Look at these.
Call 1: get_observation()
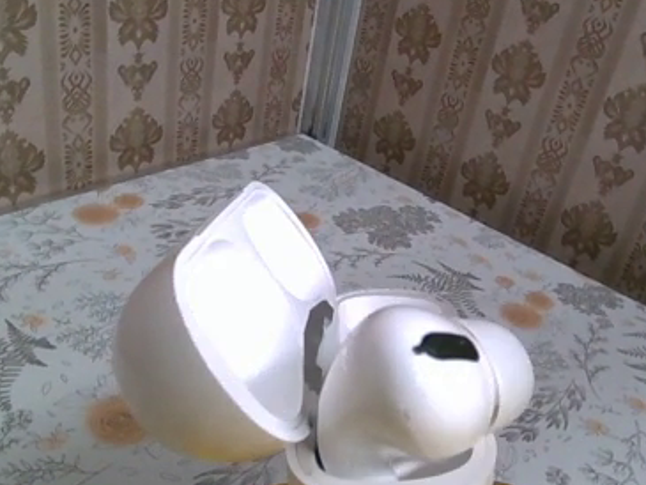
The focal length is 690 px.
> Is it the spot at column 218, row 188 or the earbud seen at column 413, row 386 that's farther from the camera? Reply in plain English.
Probably the spot at column 218, row 188.
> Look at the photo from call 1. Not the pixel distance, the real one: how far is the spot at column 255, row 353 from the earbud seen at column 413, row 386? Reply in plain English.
They're about 16 millimeters apart.
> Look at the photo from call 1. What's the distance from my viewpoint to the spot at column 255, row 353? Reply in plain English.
Approximately 67 millimeters.
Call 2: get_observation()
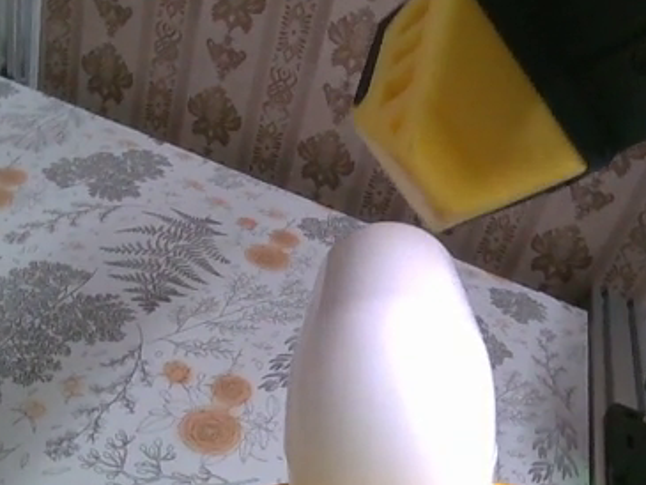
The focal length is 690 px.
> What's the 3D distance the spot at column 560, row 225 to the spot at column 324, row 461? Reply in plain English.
Best guess: 715 millimeters.
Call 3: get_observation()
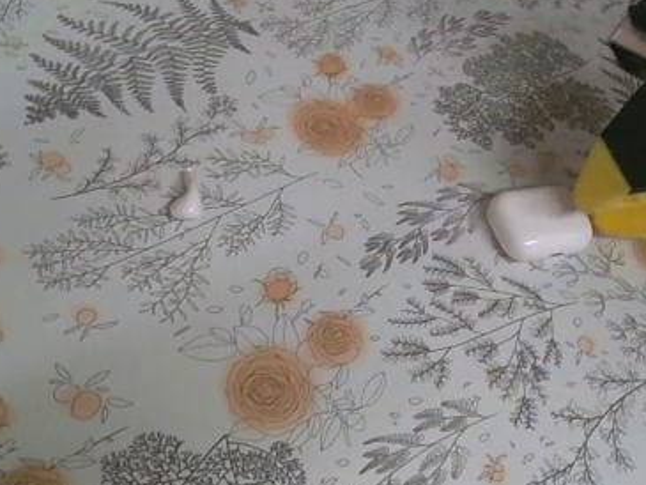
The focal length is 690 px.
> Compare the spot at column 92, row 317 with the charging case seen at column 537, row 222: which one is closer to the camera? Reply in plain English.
I'd say the spot at column 92, row 317.
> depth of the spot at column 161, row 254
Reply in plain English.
346 millimeters or so.
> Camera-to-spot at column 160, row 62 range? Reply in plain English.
The depth is 423 millimeters.
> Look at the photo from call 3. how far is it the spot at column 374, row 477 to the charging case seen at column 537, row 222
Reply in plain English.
171 millimeters or so.
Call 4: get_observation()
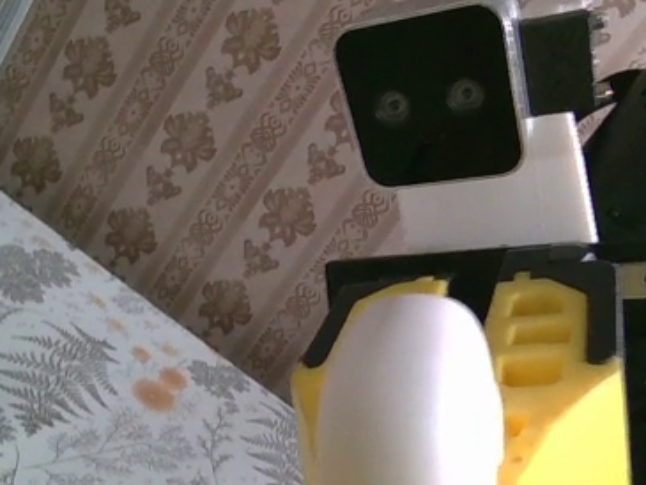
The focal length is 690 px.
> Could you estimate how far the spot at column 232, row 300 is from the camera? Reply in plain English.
Looks like 825 millimeters.
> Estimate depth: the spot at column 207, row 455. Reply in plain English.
Its depth is about 614 millimeters.
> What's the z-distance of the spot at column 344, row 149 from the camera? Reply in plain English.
It's 760 millimeters away.
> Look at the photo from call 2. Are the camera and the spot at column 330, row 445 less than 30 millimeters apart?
no
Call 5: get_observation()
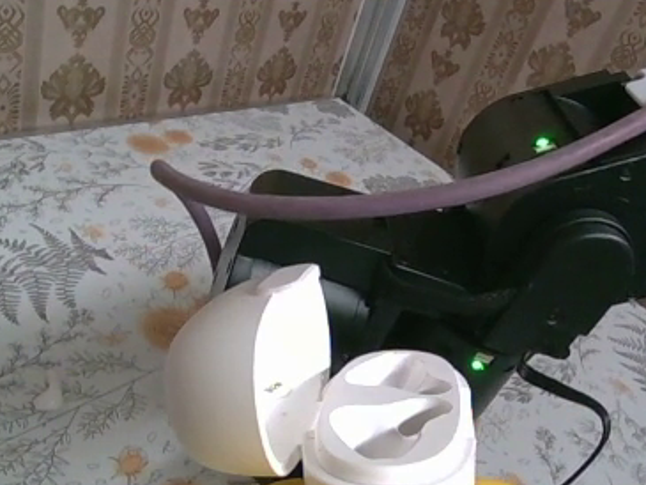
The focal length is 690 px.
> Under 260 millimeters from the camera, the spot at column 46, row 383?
no
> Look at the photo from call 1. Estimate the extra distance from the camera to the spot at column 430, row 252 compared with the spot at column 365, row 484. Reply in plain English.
649 millimeters behind.
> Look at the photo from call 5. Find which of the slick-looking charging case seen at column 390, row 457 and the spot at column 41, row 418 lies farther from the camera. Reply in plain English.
The spot at column 41, row 418, it's more distant.
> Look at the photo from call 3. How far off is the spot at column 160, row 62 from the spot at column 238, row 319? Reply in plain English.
I'd say 179 millimeters.
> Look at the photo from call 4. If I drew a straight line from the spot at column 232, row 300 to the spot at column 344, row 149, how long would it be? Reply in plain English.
Around 223 millimeters, point to point.
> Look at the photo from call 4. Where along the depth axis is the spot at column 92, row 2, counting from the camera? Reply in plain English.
I'd estimate 795 millimeters.
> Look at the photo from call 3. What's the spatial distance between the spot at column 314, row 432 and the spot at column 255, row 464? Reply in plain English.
30 millimeters or so.
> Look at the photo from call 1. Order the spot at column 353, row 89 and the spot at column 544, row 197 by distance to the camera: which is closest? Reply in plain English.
The spot at column 544, row 197 is nearer.
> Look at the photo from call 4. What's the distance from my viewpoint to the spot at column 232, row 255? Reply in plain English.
814 millimeters.
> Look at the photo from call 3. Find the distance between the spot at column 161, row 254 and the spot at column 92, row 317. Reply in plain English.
That's roughly 46 millimeters.
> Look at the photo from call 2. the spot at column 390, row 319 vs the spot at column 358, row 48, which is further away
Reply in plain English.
The spot at column 358, row 48, by depth.
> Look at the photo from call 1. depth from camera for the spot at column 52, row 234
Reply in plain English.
About 627 millimeters.
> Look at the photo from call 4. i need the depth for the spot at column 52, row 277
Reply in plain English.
Close to 709 millimeters.
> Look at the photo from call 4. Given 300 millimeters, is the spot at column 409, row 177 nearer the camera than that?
yes
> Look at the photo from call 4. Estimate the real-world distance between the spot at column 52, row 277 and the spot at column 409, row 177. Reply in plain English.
It's about 613 millimeters.
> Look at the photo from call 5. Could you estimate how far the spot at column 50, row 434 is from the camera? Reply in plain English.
407 millimeters or so.
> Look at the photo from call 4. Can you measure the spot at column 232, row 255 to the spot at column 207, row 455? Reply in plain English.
Roughly 265 millimeters.
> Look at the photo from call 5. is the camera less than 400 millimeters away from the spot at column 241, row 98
no
